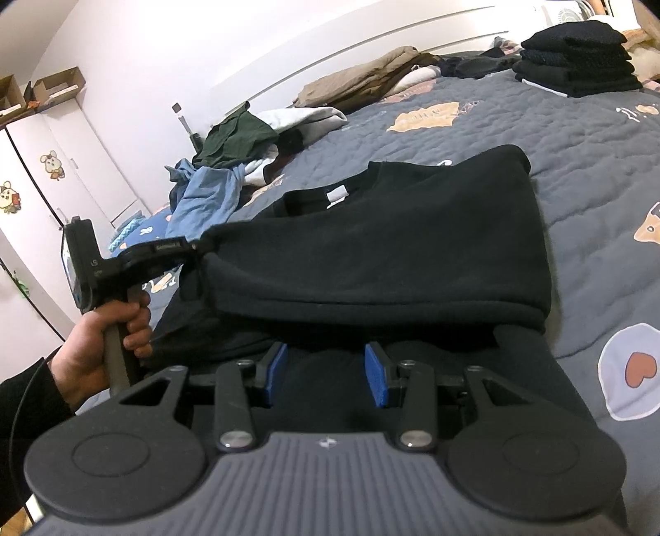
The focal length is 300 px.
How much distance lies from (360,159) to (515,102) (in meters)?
0.39

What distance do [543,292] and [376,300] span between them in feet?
0.36

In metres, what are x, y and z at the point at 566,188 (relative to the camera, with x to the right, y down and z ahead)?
(0.259, -0.095, 0.247)

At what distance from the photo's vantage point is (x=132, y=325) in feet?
0.88

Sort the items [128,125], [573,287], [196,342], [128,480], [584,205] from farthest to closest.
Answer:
[128,125], [196,342], [584,205], [573,287], [128,480]

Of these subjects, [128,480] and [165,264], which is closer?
[128,480]

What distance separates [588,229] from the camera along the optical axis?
19.9cm

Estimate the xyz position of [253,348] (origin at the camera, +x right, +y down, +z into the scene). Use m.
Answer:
(-0.067, 0.066, 0.270)

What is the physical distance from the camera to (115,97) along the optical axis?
1574 mm

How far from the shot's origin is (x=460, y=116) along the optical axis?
57.0cm

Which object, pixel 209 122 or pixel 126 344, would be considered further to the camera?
pixel 209 122

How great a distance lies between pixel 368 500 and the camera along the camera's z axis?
4.0 centimetres

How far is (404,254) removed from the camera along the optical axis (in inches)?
9.35

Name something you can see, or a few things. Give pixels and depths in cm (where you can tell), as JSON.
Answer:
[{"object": "sweatshirt", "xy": [392, 247], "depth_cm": 24.8}, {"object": "white wardrobe", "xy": [45, 172]}]

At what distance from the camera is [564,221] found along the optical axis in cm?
22.2

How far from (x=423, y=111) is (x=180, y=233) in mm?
725

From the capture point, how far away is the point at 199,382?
8.5 centimetres

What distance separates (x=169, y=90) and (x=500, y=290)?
7.199 ft
